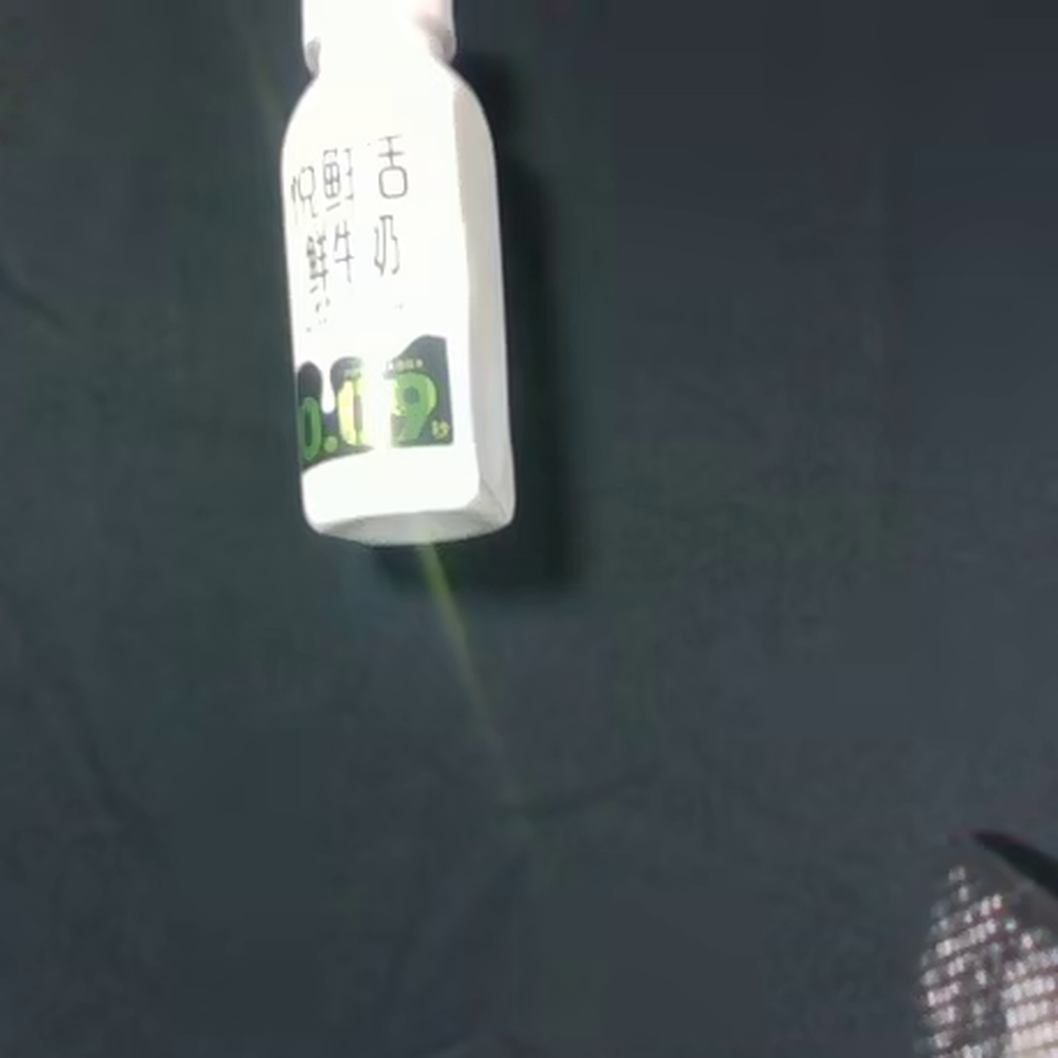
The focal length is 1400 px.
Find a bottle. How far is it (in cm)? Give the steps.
Position in the image: (393, 301)
Edges: (286, 277), (500, 264)
Size in the image = sqrt((500 - 286)^2 + (277 - 264)^2) = 214 px
Physical size ≈ 5.6 cm
Distance = focal length * physical size / size in the image = 1400 * 5.6 / 214 = 36.6 cm
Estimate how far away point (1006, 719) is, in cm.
36.3
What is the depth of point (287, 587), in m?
0.383
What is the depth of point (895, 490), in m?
0.376
